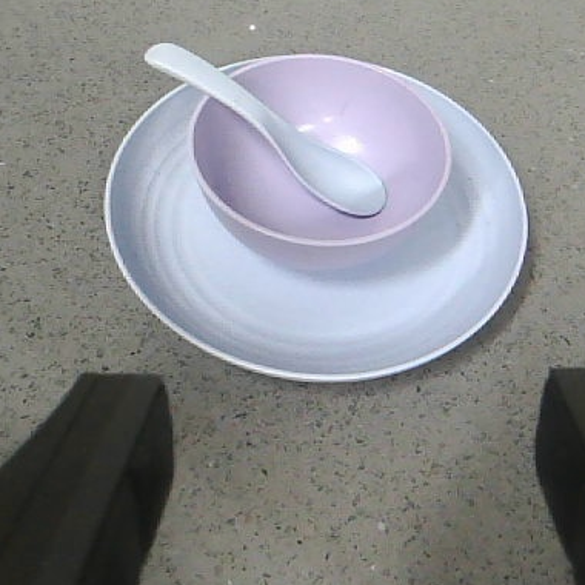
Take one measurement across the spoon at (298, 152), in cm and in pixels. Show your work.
Actual size ≈ 14.9 cm
Endpoints: (146, 51), (381, 208)
Size in pixels = √((381 − 146)² + (208 − 51)²) = 283 px
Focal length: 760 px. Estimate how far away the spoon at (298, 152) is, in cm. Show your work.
Depth = focal length × actual size ÷ size in pixels = 760 × 14.9 ÷ 283 = 40.0 cm
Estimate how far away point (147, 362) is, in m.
0.367
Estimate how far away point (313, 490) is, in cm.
33.6
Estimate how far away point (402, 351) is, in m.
0.369
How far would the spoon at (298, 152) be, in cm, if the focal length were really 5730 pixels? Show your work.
Depth = focal length × actual size ÷ size in pixels = 5730 × 14.9 ÷ 283 = 301.7 cm
